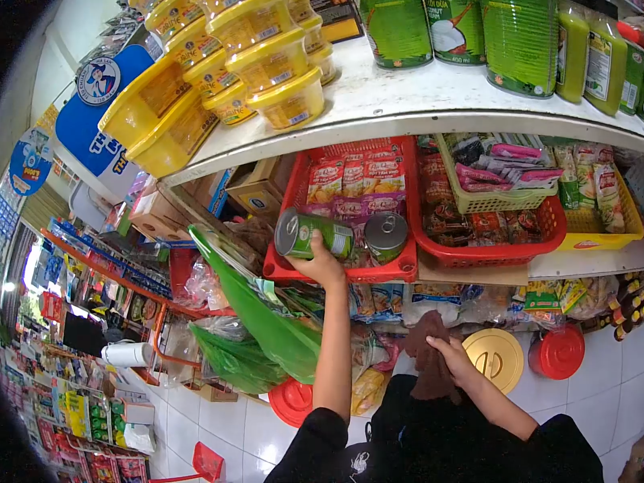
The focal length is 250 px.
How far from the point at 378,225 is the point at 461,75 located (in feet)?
0.92

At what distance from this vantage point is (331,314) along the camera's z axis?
38.3 cm

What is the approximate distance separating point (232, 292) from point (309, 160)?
17.28 inches

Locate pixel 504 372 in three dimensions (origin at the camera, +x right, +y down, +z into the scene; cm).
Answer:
(71.8, 54.1, 70.1)

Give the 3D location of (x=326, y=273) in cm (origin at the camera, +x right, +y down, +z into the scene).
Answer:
(0.7, 4.9, 38.2)

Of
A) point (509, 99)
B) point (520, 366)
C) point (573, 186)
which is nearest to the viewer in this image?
point (509, 99)

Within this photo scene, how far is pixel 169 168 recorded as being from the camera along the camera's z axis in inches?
10.45

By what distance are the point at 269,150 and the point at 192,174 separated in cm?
13.5

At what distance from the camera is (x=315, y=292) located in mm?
493

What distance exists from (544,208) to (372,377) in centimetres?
98.4

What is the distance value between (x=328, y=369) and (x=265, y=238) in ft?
1.00

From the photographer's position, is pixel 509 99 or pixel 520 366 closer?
pixel 509 99

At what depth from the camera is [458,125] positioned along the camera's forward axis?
0.16m

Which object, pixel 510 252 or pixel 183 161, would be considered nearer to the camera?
pixel 183 161

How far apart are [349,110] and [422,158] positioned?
40.0 cm

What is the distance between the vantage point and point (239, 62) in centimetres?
15.4

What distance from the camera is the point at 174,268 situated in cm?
93.2

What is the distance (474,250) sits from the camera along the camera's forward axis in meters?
0.37

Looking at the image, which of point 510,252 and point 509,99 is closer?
point 509,99

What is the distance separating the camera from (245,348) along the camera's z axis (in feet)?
2.32

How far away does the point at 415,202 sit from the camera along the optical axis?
431 millimetres

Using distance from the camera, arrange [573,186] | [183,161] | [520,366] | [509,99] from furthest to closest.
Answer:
[520,366] > [573,186] > [183,161] > [509,99]

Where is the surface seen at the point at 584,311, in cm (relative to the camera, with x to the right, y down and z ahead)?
(90.2, 25.2, 46.6)
